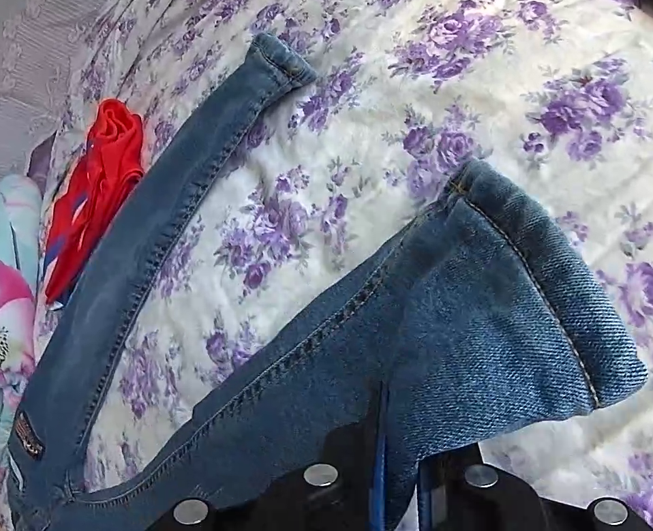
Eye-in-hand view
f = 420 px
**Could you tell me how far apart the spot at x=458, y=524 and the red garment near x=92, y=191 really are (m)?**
0.464 m.

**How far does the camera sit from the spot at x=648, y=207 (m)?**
0.124 m.

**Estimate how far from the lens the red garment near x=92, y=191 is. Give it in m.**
0.407 m.

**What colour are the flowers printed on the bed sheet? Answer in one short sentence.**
The printed flowers are purple.

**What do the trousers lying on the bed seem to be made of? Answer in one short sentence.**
They seem to be made of denim.

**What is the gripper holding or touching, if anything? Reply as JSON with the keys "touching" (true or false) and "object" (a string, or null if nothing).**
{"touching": true, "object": "a leg of the blue jeans"}

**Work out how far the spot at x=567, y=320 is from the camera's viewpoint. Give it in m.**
0.090 m.

